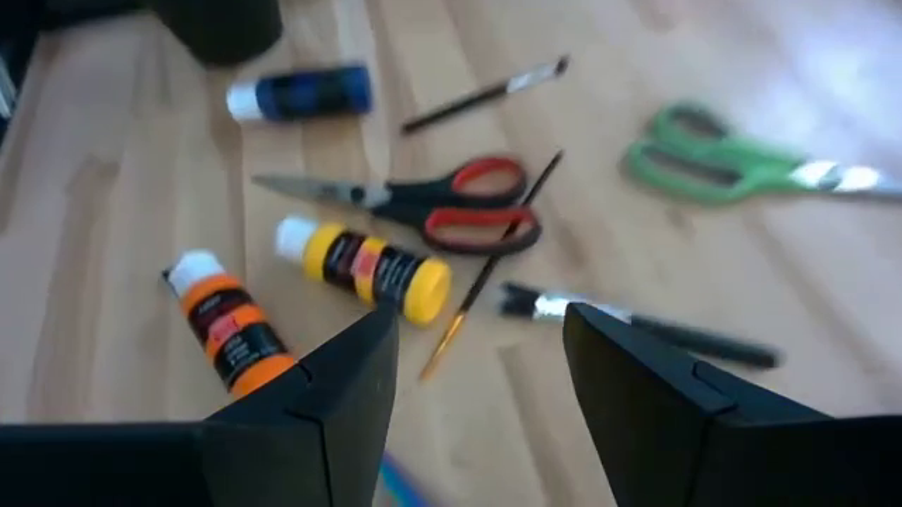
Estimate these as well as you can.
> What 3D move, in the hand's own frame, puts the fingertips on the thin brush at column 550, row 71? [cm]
Right: 6.4 centimetres, up: 6.0 centimetres, forward: 27.6 centimetres
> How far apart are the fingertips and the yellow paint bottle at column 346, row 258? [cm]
Approximately 15.0 centimetres
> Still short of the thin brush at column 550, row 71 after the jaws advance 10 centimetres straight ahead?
Yes
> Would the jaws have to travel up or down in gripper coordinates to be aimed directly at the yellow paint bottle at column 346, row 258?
Down
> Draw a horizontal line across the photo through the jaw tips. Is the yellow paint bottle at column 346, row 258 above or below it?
Above
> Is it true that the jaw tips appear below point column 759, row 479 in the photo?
No
